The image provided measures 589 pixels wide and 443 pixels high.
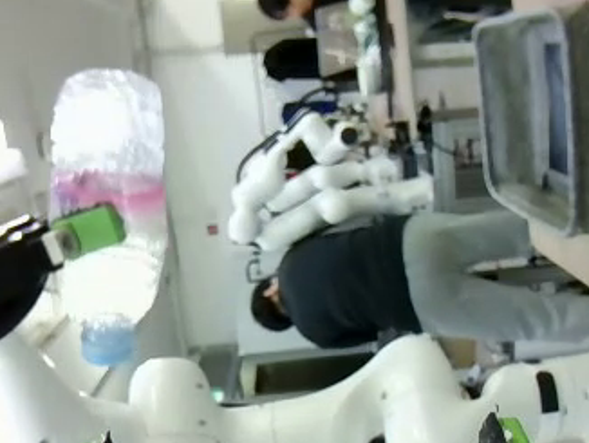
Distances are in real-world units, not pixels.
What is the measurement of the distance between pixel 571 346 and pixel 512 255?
559mm

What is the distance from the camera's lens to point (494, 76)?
32.38 inches

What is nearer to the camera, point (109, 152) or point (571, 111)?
point (109, 152)

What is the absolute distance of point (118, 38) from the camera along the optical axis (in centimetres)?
569.5

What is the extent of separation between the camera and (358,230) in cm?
202.6

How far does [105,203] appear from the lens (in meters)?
0.336

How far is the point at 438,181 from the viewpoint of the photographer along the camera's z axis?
2236 mm

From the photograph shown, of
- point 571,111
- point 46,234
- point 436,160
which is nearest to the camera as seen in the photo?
point 46,234

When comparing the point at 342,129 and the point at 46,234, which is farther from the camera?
the point at 342,129

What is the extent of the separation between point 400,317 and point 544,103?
1212 millimetres

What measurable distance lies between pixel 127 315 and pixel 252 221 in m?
2.034

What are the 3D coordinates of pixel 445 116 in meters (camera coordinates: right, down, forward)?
(0.544, -0.382, 2.340)

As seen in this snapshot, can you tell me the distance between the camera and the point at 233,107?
21.545 ft

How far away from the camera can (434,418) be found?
2.363ft

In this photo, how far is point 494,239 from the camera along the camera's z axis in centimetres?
201.4

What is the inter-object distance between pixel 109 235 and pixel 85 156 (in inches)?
1.70

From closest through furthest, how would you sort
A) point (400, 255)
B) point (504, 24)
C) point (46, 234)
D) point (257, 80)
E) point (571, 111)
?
1. point (46, 234)
2. point (571, 111)
3. point (504, 24)
4. point (400, 255)
5. point (257, 80)

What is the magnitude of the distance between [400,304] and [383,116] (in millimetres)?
823

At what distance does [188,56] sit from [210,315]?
8.756ft

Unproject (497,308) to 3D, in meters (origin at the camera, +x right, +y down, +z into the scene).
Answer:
(0.639, 0.266, 2.004)

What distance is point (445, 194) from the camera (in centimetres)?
223.5

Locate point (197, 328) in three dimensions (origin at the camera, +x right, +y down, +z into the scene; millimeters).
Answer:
(-1016, 1115, 6853)

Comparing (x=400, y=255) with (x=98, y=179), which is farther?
(x=400, y=255)
